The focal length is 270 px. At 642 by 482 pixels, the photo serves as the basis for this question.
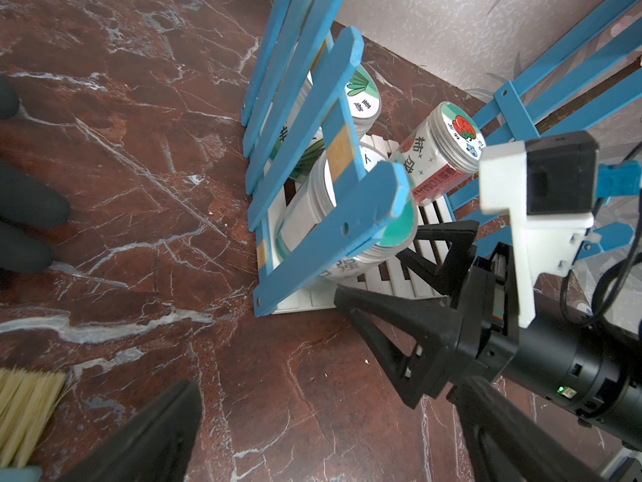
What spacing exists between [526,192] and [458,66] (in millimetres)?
693

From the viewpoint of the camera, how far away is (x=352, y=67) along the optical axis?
0.396ft

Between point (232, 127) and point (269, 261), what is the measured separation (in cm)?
14.7

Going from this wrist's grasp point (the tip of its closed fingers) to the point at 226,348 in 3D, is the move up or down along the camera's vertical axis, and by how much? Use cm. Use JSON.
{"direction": "down", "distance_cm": 2.4}

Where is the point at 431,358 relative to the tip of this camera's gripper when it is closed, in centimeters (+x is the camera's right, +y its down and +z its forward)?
(5.5, 0.8, 4.5)

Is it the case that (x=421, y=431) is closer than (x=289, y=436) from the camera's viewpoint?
No

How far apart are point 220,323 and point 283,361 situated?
0.186 ft

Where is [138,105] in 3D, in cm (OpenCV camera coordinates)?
(-16.1, -11.2, 24.2)

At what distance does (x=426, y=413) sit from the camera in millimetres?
259

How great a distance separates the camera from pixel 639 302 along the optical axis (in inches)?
20.80

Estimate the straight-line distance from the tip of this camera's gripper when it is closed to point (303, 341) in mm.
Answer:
139

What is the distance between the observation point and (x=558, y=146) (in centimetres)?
11.7

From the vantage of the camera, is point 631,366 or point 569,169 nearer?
point 569,169

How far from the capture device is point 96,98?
8.94 inches

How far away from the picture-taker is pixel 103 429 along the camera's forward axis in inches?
6.16

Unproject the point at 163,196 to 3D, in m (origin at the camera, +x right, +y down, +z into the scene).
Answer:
(-0.128, -0.034, 0.222)

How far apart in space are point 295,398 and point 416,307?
123 millimetres

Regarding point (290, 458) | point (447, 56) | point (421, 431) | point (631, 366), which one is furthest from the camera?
point (447, 56)

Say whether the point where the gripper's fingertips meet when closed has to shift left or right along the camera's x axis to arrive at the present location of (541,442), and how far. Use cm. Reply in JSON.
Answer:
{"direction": "right", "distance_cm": 4.9}

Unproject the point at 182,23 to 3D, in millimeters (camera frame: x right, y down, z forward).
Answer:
(-155, -228, 304)

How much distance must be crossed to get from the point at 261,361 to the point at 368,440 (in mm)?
111

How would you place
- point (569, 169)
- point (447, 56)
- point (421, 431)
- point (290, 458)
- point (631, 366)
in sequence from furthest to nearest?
point (447, 56) > point (421, 431) > point (290, 458) > point (631, 366) > point (569, 169)

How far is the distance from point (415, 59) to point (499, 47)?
21.4 centimetres

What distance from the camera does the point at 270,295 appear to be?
0.633 ft

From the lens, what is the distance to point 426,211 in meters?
0.361

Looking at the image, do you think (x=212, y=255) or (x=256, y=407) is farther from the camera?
(x=212, y=255)

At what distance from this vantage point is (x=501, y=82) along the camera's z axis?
725 millimetres
